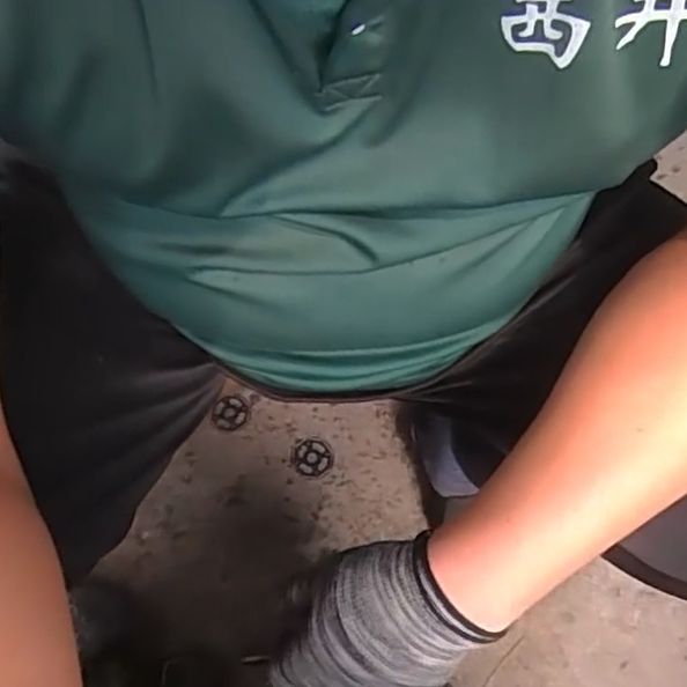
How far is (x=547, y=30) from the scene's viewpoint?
25.1 centimetres

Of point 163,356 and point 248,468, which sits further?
point 248,468

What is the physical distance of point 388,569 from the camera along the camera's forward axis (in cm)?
37.4

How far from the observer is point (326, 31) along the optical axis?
0.253 metres

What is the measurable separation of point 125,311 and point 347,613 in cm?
23.1

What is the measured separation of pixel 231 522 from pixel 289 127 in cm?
60.0

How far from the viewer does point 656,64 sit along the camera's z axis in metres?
0.262

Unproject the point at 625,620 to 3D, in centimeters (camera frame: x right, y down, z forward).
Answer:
(30.9, 30.4, 75.9)

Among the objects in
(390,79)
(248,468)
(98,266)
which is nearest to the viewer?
(390,79)

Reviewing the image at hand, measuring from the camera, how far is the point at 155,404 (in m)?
0.462

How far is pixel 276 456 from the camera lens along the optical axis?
2.723 ft

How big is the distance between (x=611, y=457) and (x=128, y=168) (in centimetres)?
26.7

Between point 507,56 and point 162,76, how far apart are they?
131 millimetres

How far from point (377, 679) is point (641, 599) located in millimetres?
503

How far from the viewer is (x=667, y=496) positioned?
1.157 feet

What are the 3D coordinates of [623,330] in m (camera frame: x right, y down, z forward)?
(0.146, -0.007, 0.359)

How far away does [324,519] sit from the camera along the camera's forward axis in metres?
0.803

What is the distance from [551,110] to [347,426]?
60.2 centimetres

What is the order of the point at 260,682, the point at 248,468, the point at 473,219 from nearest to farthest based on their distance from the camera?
the point at 473,219
the point at 260,682
the point at 248,468

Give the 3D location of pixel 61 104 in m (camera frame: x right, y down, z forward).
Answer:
(-0.106, -0.090, 0.261)

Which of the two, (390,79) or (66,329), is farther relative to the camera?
(66,329)

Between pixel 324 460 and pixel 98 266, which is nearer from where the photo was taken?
pixel 98 266

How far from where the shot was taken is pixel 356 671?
1.247ft
